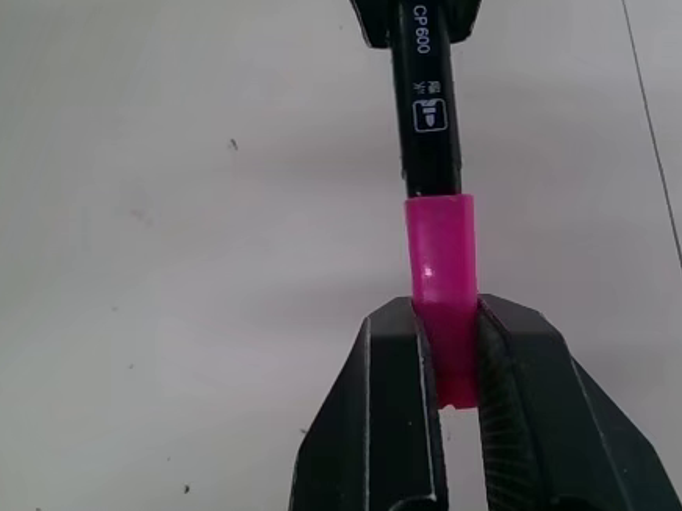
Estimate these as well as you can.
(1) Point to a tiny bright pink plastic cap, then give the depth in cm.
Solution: (438, 283), 9.4 centimeters
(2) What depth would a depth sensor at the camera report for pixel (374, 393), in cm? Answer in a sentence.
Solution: The distance from the camera to pixel (374, 393) is 7.1 centimeters.
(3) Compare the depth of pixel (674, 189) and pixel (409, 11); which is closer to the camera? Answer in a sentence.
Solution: Checking pixel (674, 189) against pixel (409, 11), the one with less depth is pixel (409, 11).
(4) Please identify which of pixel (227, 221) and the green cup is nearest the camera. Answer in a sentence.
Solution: There isn't a green cup in this view.
